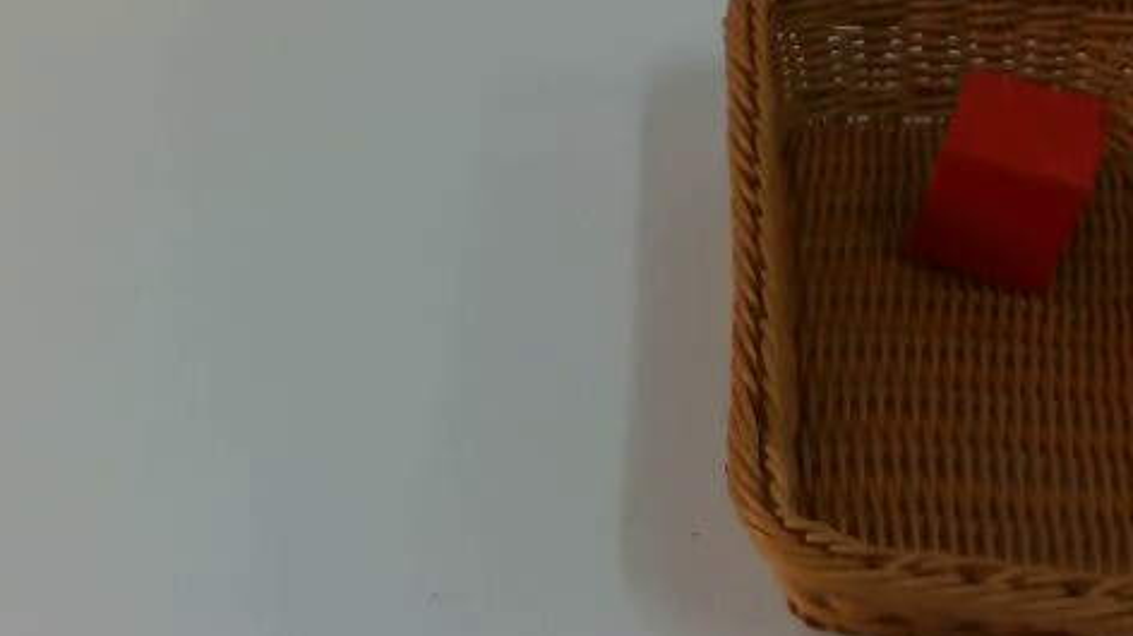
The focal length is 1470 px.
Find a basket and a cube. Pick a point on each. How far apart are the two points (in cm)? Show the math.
Basket: at (944, 301), depth ~ 52.0 cm
Cube: at (1009, 174), depth ~ 48.4 cm
Offset across the image ~ 3.9 cm
Depth offset = 52.0 - 48.4 = 3.6 cm
Total distance = sqrt(offset across the image**2 + depth offset**2) = sqrt(3.9**2 + 3.6**2) = 5.3 cm
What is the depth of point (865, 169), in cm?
56.7
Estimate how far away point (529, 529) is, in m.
0.48
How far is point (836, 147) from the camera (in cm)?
57.5
